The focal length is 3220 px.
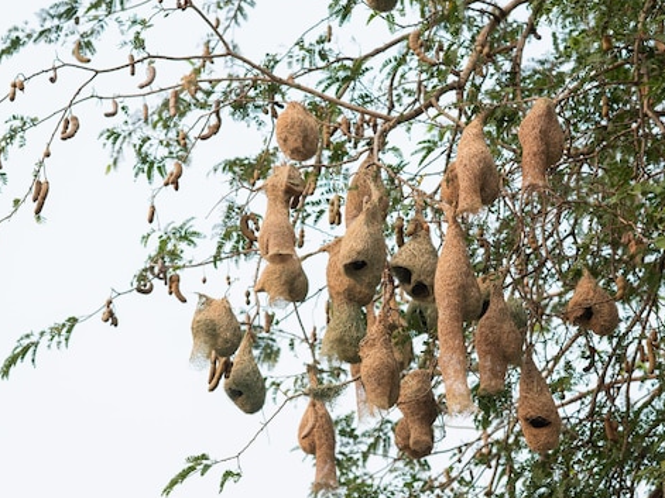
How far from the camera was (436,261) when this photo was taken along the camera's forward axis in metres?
7.59

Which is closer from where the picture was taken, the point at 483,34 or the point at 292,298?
the point at 292,298

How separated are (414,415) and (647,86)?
1576mm

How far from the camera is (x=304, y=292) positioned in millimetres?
7833

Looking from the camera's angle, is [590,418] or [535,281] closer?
[535,281]

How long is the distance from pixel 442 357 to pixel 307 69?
3.29 meters

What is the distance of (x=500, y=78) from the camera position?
1088 centimetres

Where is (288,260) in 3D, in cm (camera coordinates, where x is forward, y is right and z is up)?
(775, -11, -3)

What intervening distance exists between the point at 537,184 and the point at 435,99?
1.79 meters

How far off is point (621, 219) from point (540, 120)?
0.71 m

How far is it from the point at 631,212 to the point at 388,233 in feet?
5.84

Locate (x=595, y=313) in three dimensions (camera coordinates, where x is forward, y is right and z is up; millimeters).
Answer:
(8767, 715, -177)

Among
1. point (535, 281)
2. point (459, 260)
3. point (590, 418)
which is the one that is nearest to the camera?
point (459, 260)

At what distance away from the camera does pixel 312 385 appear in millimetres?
8390

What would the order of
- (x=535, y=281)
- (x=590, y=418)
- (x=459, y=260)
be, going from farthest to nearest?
(x=590, y=418), (x=535, y=281), (x=459, y=260)

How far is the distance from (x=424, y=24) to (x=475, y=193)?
113 inches

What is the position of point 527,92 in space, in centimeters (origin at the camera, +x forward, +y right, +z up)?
(1055, 64, 51)

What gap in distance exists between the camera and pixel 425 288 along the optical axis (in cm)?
772

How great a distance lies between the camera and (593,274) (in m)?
10.2

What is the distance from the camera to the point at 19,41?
11121mm

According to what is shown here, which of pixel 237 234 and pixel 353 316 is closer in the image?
pixel 353 316

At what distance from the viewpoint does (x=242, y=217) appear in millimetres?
8495

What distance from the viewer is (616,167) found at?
1029 cm
